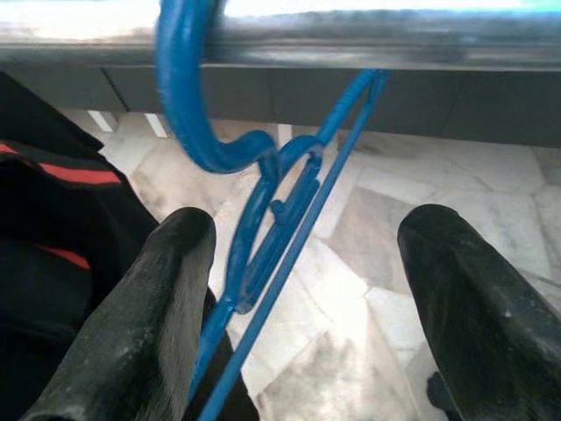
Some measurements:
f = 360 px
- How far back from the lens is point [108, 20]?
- Looks like 7.9 cm.
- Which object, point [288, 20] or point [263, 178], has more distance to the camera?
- The more distant is point [263, 178].
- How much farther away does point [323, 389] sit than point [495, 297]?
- Point [323, 389] sits 65.4 cm further back.
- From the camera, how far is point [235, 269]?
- I'd say 14.3 cm.
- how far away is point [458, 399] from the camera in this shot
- The depth is 7.1 cm.
